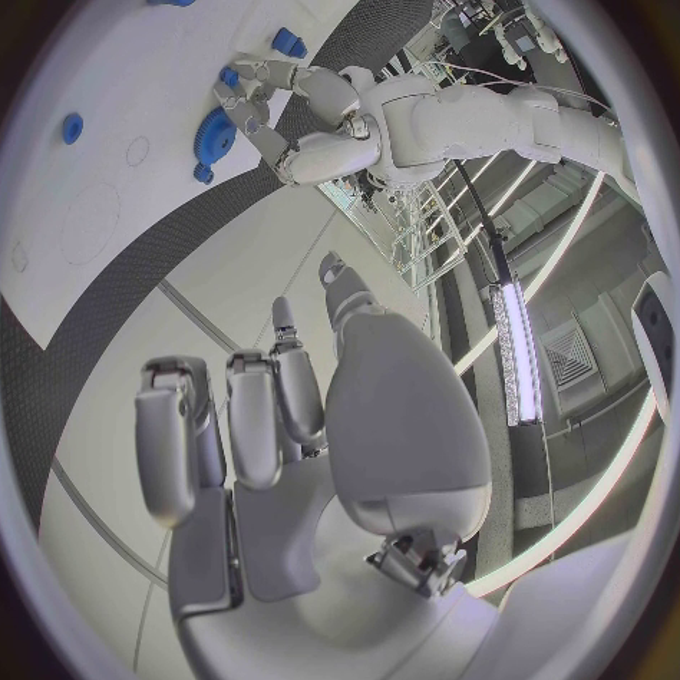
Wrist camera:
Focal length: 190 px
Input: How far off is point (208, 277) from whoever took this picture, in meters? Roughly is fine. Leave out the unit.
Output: 0.86
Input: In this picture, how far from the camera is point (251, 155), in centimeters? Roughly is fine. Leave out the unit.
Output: 26
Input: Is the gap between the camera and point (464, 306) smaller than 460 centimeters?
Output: Yes
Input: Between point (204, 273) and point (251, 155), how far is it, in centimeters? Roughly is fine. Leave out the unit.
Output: 82
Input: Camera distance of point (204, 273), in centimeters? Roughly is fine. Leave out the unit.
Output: 85
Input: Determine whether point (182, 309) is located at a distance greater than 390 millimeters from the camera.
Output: Yes
